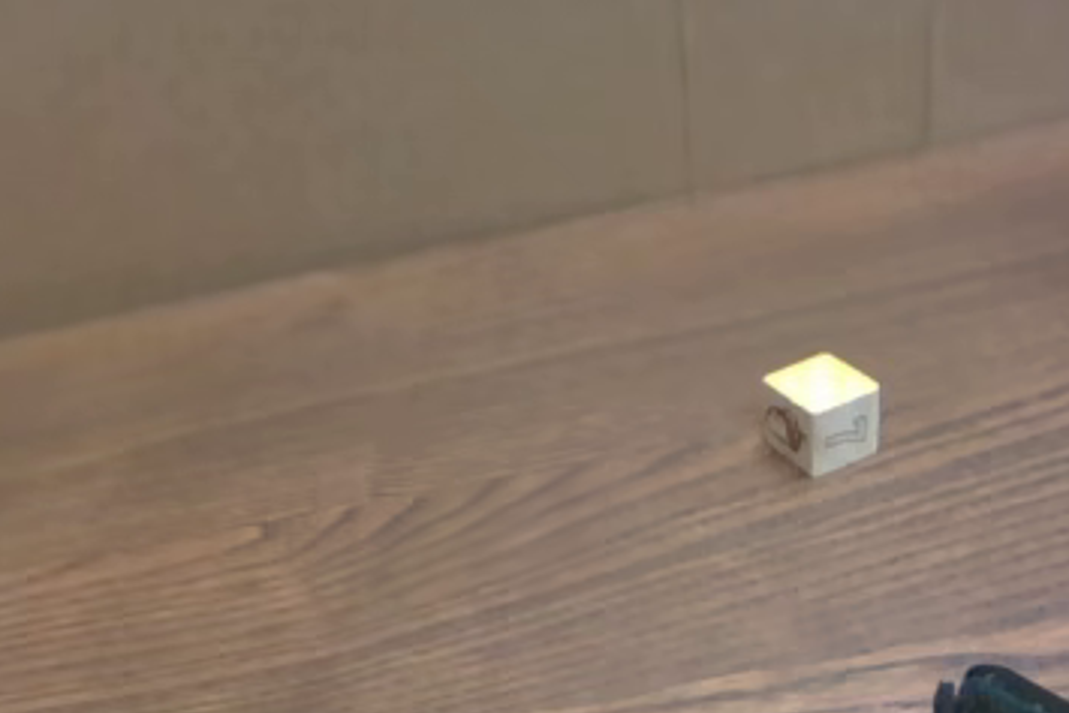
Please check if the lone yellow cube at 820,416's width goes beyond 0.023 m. yes
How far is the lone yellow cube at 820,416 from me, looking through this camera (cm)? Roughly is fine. 35
